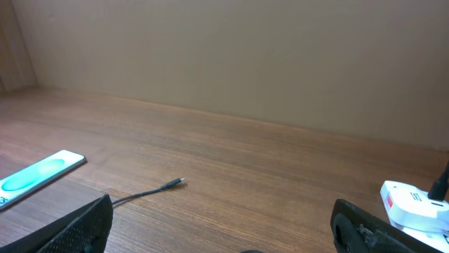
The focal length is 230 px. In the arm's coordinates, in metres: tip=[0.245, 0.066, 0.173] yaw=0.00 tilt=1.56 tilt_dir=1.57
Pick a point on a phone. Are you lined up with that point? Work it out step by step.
Phone: pixel (38, 176)
Going straight down, the gripper lands: below the picture
Offset right in the picture ≈ -0.304 m
Offset up in the picture ≈ 0.233 m
Picture right, in the arm's axes = (cos(yaw), sin(yaw)) = (cos(0.00), sin(0.00)) = (1.000, 0.000)
Picture up, in the arm's axes = (-sin(yaw), cos(yaw)) = (0.000, 1.000)
Move = offset right × picture right + offset up × picture up = -0.304 × (1.000, 0.000) + 0.233 × (0.000, 1.000) = (-0.304, 0.233) m
New position = tip + move = (0.245, 0.066) + (-0.304, 0.233) = (-0.059, 0.299) m
Distance to move = √((-0.304)² + 0.233²) = 0.383 m
Lined up (within 0.02 m)? 0.383 ≥ 0.02, so no
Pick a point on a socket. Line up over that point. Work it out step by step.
Socket: pixel (415, 206)
Going straight down, the gripper lands: below the picture
Offset right in the picture ≈ 0.242 m
Offset up in the picture ≈ 0.139 m
Picture right, in the arm's axes = (cos(yaw), sin(yaw)) = (cos(0.00), sin(0.00)) = (1.000, 0.000)
Picture up, in the arm's axes = (-sin(yaw), cos(yaw)) = (0.000, 1.000)
Move = offset right × picture right + offset up × picture up = 0.242 × (1.000, 0.000) + 0.139 × (0.000, 1.000) = (0.242, 0.139) m
New position = tip + move = (0.245, 0.066) + (0.242, 0.139) = (0.487, 0.205) m
Distance to move = √(0.242² + 0.139²) = 0.279 m
Lined up before moving (within 0.02 m)? 0.279 ≥ 0.02, so no
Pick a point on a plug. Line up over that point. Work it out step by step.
Plug: pixel (176, 183)
Going straight down, the gripper lands: below the picture
Offset right in the picture ≈ -0.072 m
Offset up in the picture ≈ 0.231 m
Picture right, in the arm's axes = (cos(yaw), sin(yaw)) = (cos(0.00), sin(0.00)) = (1.000, 0.000)
Picture up, in the arm's axes = (-sin(yaw), cos(yaw)) = (0.000, 1.000)
Move = offset right × picture right + offset up × picture up = -0.072 × (1.000, 0.000) + 0.231 × (0.000, 1.000) = (-0.072, 0.231) m
New position = tip + move = (0.245, 0.066) + (-0.072, 0.231) = (0.173, 0.297) m
Distance to move = √((-0.072)² + 0.231²) = 0.242 m
Lined up before moving (within 0.02 m)? 0.242 ≥ 0.02, so no
